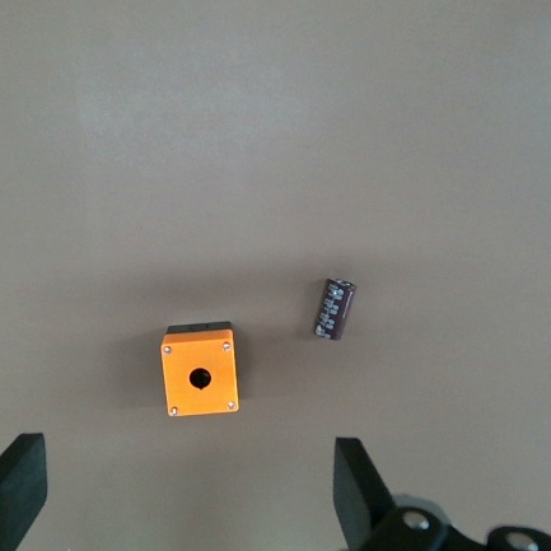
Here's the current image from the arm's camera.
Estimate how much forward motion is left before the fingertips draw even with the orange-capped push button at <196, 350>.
Around 32.1 cm to go.
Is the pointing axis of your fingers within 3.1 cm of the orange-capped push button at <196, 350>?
no
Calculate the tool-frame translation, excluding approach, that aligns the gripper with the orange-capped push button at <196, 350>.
Move the gripper 1.6 cm to the left and 5.7 cm down.
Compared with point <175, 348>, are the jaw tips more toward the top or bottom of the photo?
The jaw tips are nearer the bottom of the photo than point <175, 348>.
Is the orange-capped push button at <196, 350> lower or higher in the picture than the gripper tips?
The orange-capped push button at <196, 350> is higher in the picture.
